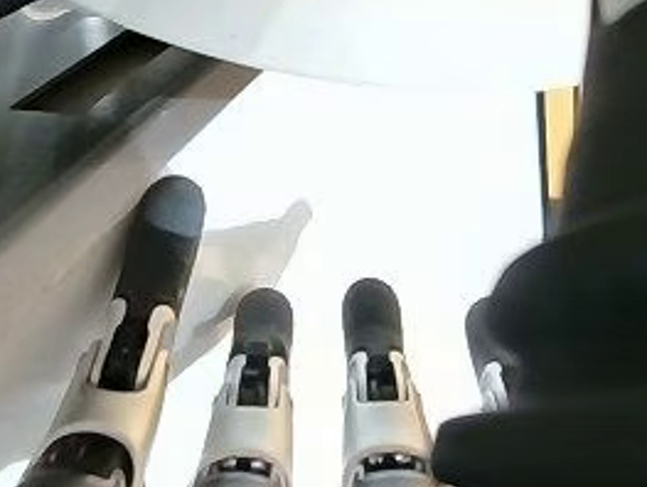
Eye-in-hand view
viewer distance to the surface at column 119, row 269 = 13.7 centimeters
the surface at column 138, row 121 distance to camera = 15.5 centimeters
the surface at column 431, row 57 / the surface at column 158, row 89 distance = 6.6 centimeters
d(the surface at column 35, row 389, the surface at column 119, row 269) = 2.4 centimeters
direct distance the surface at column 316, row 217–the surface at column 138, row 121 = 6.3 centimeters
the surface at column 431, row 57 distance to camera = 13.5 centimeters
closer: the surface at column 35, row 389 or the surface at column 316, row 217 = the surface at column 35, row 389
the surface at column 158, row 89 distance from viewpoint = 16.7 centimeters
